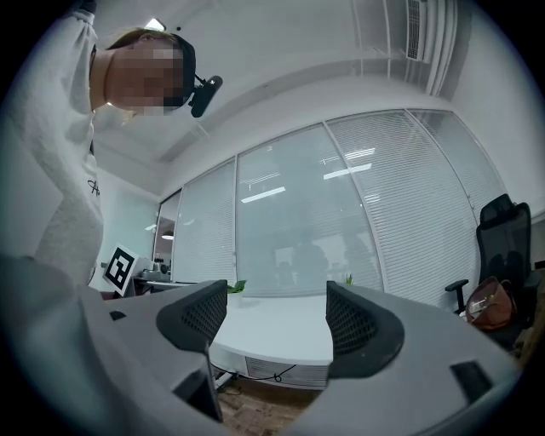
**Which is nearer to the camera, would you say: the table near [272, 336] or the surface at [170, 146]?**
The table near [272, 336] is nearer.

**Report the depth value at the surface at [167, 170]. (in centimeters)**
It's roughly 237.7 cm from the lens.

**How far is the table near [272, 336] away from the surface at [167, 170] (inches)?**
Roughly 138.6 in.

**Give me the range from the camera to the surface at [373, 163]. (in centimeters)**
It's about 84.0 cm away.

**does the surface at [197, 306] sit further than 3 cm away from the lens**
yes

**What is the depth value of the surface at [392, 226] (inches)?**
26.9 in, roughly.

